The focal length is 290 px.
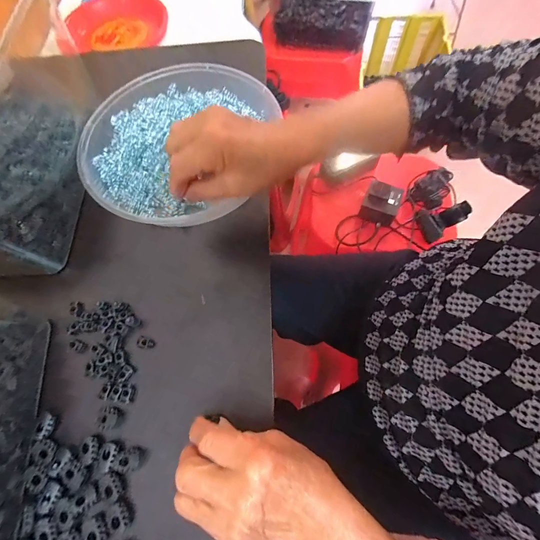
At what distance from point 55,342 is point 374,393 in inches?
13.55

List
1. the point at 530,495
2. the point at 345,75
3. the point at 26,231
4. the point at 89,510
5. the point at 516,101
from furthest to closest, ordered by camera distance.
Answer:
the point at 345,75 > the point at 26,231 > the point at 89,510 > the point at 516,101 > the point at 530,495

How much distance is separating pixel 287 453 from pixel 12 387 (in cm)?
23.7

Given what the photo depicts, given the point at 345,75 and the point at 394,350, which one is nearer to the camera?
the point at 394,350

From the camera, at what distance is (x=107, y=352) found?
27.9 centimetres

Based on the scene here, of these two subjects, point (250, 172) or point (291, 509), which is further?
point (250, 172)

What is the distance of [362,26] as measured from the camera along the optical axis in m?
0.779

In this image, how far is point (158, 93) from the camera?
0.390m

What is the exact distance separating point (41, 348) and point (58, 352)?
0.015 m

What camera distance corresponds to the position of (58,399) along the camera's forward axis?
0.267 meters

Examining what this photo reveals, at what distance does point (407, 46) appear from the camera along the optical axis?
131.3cm

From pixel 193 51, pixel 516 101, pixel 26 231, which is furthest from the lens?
pixel 193 51

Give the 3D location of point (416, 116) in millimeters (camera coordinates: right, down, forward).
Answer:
(137, -143, 271)

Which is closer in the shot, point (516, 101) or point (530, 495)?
point (530, 495)

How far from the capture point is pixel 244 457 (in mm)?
189

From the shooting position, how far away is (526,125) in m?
0.206

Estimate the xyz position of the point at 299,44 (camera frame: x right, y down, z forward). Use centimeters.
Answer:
(8.4, -65.0, 83.8)

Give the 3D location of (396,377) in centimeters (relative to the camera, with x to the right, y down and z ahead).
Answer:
(13.4, 11.4, 30.8)

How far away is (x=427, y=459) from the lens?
27.9 centimetres

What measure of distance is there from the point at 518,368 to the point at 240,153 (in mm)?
244

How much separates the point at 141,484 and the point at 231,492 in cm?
11.9

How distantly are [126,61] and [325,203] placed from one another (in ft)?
1.458

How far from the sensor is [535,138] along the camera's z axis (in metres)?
0.199
